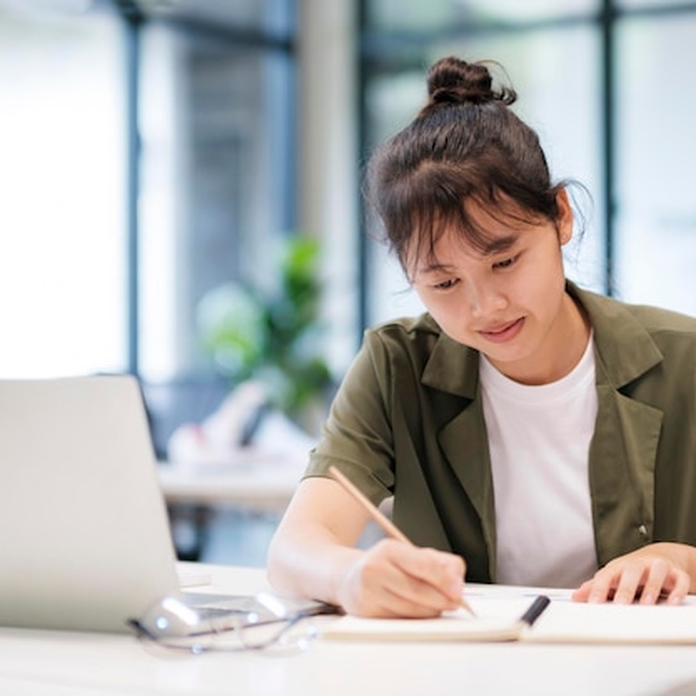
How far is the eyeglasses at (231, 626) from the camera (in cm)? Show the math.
Edge pixels: (149, 609), (333, 613)
Real span ≈ 15.8 cm
Span in the image = √((333 − 149)² + (613 − 609)²) = 184 px
Focal length ≈ 1410 px
Depth = focal length × real span ÷ span in the image = 1410 × 15.8 ÷ 184 = 121.1 cm
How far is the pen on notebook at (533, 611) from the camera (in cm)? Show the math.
Edge pixels: (547, 596), (524, 625)
Real span ≈ 3.5 cm
Span in the image = √((547 − 524)² + (625 − 596)²) = 37 px
Depth = focal length × real span ÷ span in the image = 1410 × 3.5 ÷ 37 = 133.4 cm
